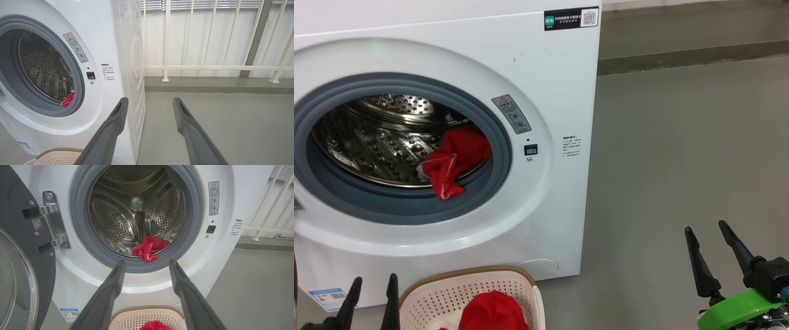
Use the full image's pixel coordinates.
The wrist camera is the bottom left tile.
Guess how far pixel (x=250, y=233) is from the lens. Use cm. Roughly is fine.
151 centimetres

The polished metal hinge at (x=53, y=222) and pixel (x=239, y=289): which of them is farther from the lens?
Pixel (x=239, y=289)

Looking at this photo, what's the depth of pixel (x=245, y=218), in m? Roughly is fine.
0.30 metres

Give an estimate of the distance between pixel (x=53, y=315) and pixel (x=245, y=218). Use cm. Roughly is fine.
86 centimetres

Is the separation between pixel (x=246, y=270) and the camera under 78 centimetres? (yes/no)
No

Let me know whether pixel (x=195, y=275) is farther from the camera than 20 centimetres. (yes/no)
Yes

